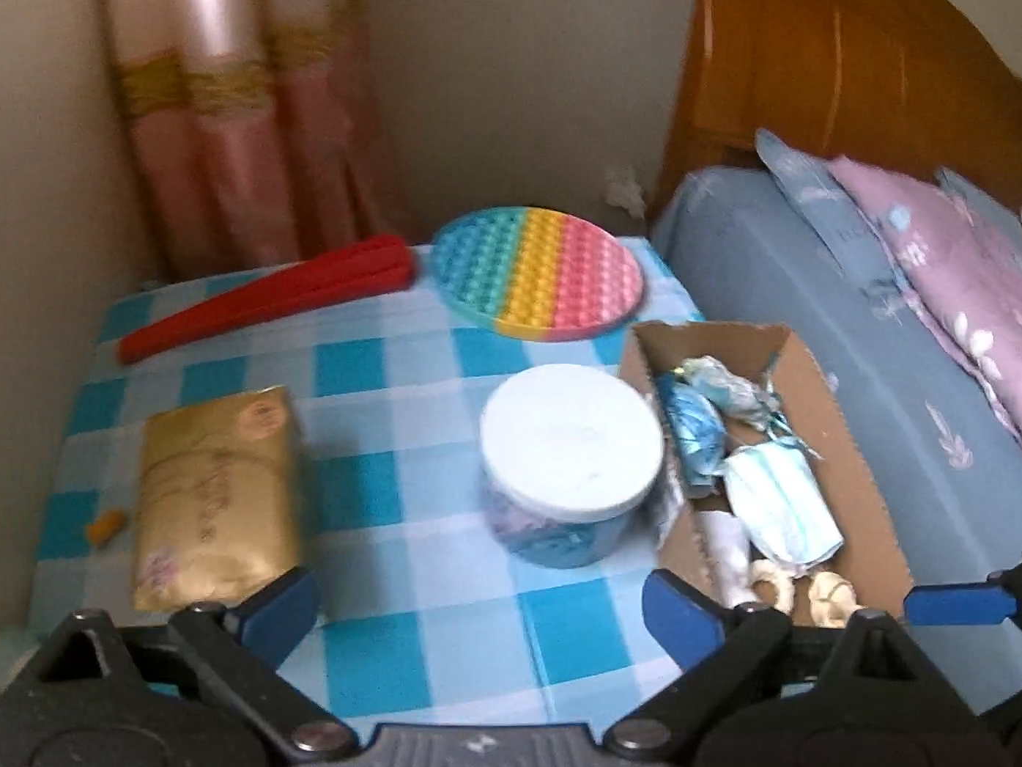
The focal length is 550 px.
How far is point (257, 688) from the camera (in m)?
0.069
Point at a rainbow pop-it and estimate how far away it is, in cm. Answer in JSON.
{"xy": [525, 272], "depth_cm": 47.6}
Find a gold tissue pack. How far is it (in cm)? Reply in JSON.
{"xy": [220, 464], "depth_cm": 27.4}
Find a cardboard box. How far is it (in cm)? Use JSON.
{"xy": [872, 560], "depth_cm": 26.8}
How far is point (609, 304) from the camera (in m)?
0.458
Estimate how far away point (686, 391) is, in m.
0.349
